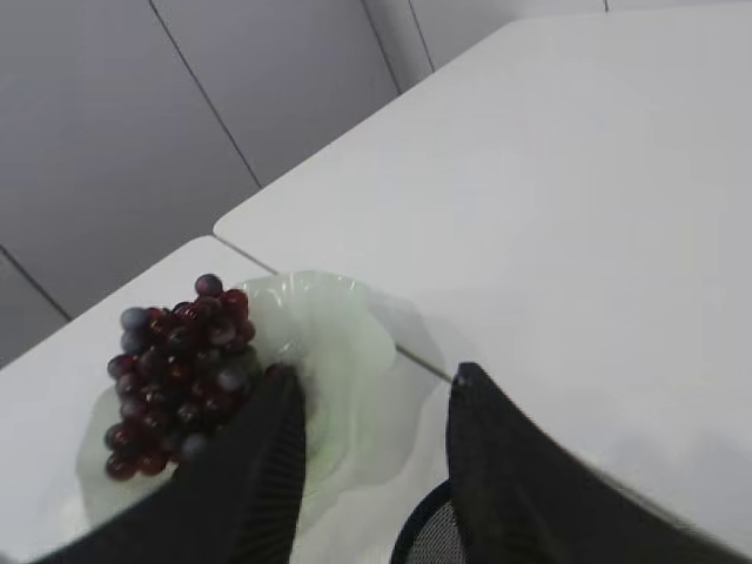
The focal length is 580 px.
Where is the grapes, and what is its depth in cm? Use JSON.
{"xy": [176, 377], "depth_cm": 36.2}
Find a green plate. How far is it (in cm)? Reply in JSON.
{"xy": [341, 353], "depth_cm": 41.2}
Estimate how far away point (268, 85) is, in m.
1.051
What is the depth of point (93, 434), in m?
0.381
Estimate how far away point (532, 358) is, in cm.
36.4
